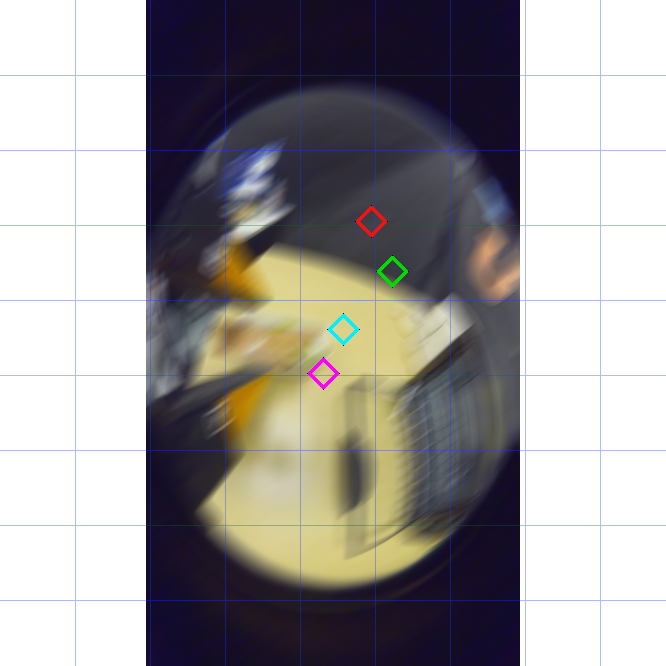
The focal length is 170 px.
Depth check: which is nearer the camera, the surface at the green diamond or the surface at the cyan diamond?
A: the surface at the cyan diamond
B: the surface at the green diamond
A: the surface at the cyan diamond
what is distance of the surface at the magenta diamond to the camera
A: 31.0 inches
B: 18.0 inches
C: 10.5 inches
C: 10.5 inches
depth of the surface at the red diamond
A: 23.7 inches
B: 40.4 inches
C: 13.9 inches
A: 23.7 inches
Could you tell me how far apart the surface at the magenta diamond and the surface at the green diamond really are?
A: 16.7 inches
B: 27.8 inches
B: 27.8 inches
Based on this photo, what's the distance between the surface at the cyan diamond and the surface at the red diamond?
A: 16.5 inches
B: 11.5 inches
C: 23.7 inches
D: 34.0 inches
C: 23.7 inches
